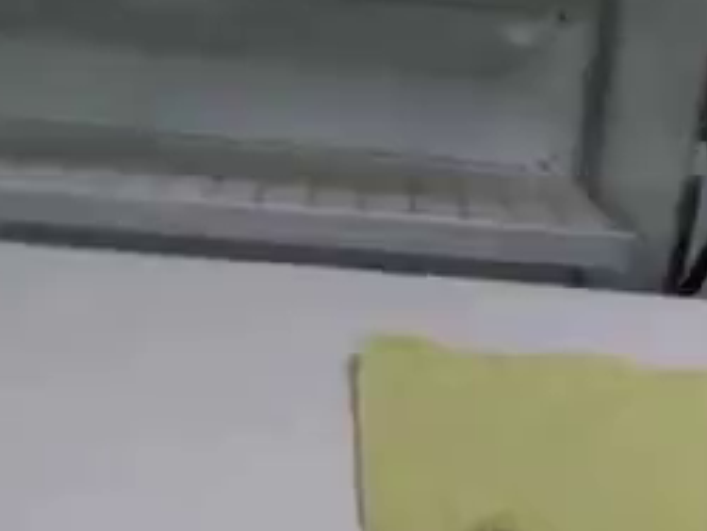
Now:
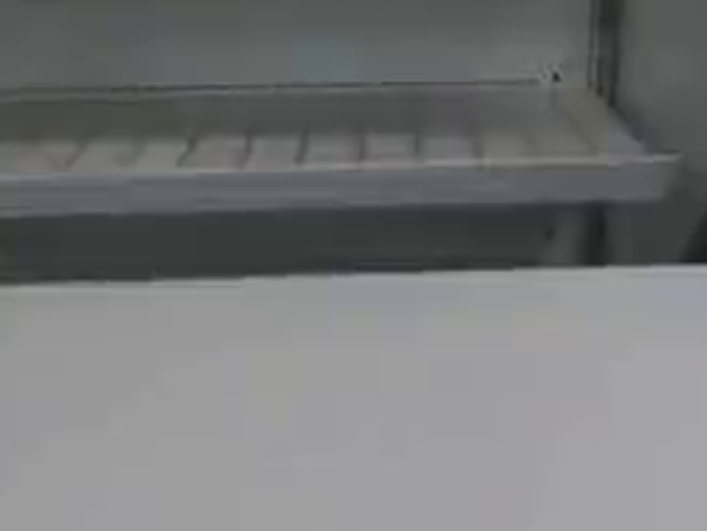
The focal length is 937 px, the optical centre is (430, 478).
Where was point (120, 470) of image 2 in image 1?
[149, 362]
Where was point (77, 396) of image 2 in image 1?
[118, 319]
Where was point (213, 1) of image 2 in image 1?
[249, 68]
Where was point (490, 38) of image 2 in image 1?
[490, 126]
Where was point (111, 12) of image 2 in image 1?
[158, 68]
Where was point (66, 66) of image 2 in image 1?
[112, 109]
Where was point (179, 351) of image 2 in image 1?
[199, 302]
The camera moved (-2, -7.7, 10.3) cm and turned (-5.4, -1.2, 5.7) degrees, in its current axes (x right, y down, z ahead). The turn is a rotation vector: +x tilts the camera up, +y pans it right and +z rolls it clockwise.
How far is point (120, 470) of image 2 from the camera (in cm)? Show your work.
Match in image 1: (149, 362)
Lens distortion: small
With the camera's turn undone = (149, 362) rotated by (5.4, 1.2, -5.7) degrees = (152, 300)
Disparity in y = 300 - 470 = -170 px
Pixels from centre = 300 - 478 = -178 px
Depth = (focal length × move down - pixels from centre × move ahead) / disparity = (937 × (-7.7) - (-178) × 10.3) / (-170) = (-7214.9 - (-1833.4)) / (-170) = -5381.5 / (-170) = 31.7 cm
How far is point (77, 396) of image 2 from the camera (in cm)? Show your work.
Match in image 1: (118, 319)
Lens distortion: small
With the camera's turn undone = (118, 319) rotated by (5.4, 1.2, -5.7) degrees = (115, 260)
Disparity in y = 260 - 396 = -136 px
Pixels from centre = 260 - 478 = -218 px
Depth = (focal length × move down - pixels from centre × move ahead) / disparity = (937 × (-7.7) - (-218) × 10.3) / (-136) = (-7214.9 - (-2245.4)) / (-136) = -4969.5 / (-136) = 36.5 cm
